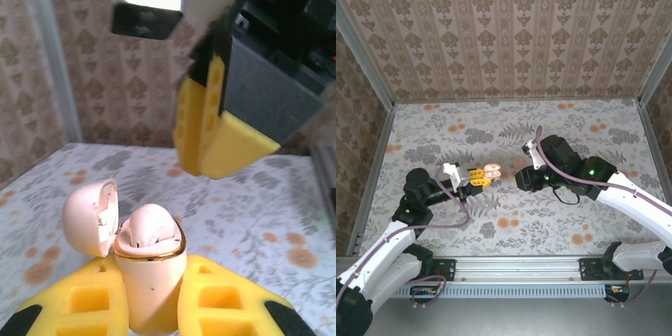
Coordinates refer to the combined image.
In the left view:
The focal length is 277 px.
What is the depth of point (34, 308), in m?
0.06
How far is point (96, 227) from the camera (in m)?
0.08
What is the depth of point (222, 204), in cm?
53.6
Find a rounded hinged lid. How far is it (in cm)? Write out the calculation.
Location: (90, 215)
Endpoints: (90, 184), (90, 254)
Apparent size = 254 - 184 = 70 px
Actual size ≈ 2.1 cm
Depth = focal length · actual size / apparent size = 277 · 2.1 / 70 = 8.3 cm
